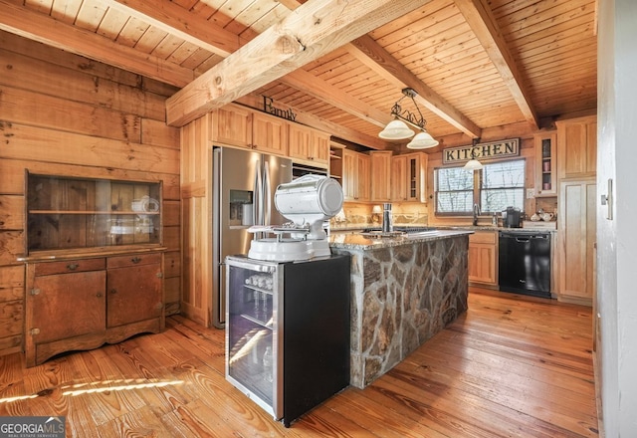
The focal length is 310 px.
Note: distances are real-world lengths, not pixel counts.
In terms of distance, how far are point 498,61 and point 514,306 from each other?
2916 mm

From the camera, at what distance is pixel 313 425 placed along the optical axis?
1.71 m

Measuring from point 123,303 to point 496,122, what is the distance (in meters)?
5.77

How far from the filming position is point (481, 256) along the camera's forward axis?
486 cm

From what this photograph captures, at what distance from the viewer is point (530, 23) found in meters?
2.49

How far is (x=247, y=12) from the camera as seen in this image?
233 cm

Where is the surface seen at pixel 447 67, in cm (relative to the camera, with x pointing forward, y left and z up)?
(322, -134, 158)

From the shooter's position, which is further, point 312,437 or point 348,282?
point 348,282

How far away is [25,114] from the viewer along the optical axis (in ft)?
8.66

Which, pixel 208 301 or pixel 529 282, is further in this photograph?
pixel 529 282

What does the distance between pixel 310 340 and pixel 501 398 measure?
4.20ft

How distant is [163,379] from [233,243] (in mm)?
1409

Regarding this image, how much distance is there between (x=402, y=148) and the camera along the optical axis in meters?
6.57

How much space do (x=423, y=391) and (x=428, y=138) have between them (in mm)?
2574

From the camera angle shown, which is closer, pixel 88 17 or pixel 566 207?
pixel 88 17

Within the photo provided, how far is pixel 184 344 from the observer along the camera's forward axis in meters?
2.75

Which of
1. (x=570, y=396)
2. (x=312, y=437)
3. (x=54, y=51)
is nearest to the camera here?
(x=312, y=437)

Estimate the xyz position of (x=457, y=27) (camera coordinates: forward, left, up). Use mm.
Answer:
(2541, -1144, 1578)

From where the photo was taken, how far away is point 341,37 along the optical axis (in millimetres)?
1902

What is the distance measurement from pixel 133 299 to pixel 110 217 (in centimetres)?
90

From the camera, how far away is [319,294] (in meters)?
1.85

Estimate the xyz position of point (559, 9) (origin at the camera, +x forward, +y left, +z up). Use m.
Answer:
(2.32, -1.82, 1.58)

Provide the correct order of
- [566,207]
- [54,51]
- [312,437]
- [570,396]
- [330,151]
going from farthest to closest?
1. [330,151]
2. [566,207]
3. [54,51]
4. [570,396]
5. [312,437]
